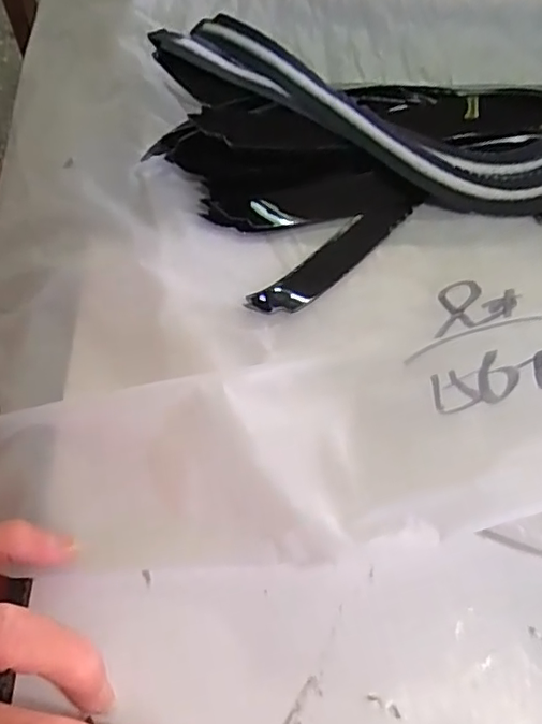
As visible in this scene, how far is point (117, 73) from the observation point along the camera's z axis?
0.995 ft

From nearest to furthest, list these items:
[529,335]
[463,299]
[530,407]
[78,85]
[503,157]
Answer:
[530,407]
[529,335]
[463,299]
[503,157]
[78,85]

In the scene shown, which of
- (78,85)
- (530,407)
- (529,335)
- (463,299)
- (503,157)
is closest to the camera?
(530,407)

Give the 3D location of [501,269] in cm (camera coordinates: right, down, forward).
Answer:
(9.8, -3.9, 26.5)

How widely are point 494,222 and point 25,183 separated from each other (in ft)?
0.731

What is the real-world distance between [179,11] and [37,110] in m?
0.090

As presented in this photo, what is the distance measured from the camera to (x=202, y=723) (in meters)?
0.187

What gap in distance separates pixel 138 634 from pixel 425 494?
106mm

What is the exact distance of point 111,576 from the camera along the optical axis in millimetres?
206

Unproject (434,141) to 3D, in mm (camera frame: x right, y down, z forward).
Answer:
(75, -100, 288)

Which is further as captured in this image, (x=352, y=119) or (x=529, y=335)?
(x=352, y=119)

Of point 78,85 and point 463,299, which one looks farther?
point 78,85

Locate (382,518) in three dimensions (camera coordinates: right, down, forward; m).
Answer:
(0.035, 0.049, 0.189)

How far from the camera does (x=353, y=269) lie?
26.6 centimetres

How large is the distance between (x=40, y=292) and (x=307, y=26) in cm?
20.7

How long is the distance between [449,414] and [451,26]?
0.785ft

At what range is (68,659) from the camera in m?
0.169

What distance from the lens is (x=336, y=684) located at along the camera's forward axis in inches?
7.59

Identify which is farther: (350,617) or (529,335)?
(529,335)

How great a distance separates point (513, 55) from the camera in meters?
0.330

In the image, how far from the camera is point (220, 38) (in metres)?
0.300

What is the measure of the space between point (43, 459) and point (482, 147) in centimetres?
23.3

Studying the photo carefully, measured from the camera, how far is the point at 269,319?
24.5 centimetres
